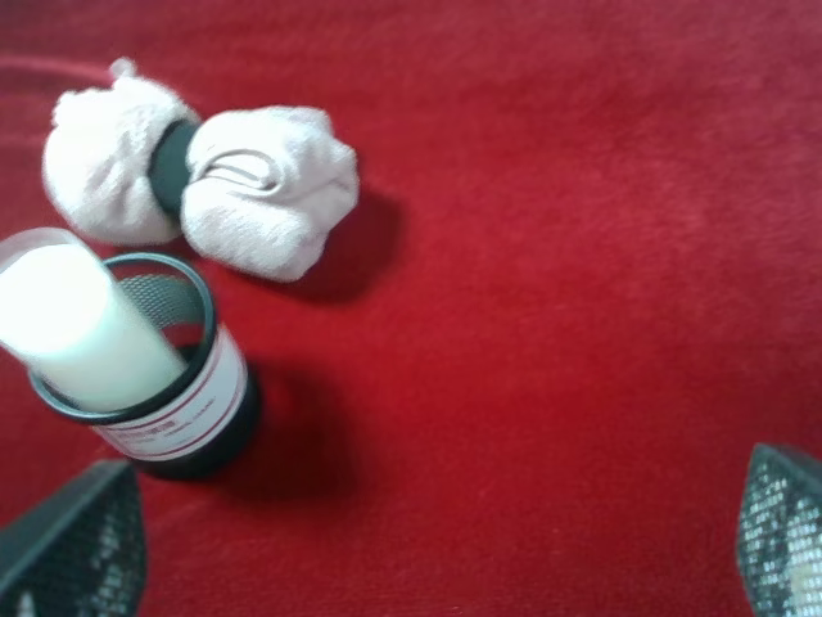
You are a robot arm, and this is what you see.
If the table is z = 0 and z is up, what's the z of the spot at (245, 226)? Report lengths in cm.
5.5 cm

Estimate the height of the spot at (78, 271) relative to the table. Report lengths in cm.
15.5 cm

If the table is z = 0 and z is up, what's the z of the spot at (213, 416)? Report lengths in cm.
4.8 cm

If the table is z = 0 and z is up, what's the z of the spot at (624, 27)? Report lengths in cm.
0.0 cm

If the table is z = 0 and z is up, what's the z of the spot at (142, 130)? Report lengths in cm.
7.3 cm

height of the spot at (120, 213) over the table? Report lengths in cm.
4.5 cm

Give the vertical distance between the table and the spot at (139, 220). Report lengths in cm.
3.8 cm

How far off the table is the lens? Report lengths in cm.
39.8 cm

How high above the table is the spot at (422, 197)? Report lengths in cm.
0.0 cm

